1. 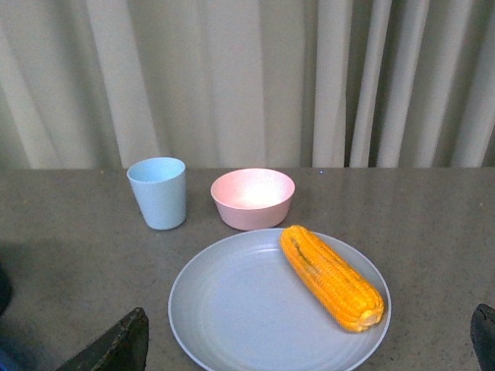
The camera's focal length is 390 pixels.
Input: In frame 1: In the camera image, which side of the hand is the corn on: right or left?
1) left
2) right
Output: 2
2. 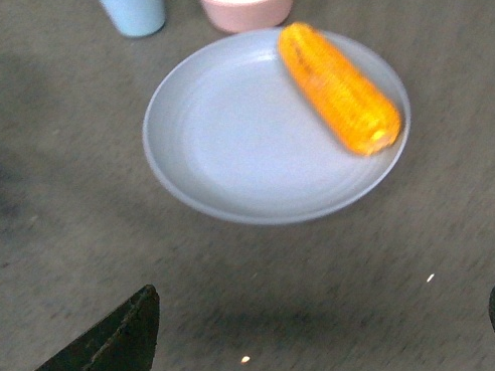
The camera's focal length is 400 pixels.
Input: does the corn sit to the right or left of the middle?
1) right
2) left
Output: 1
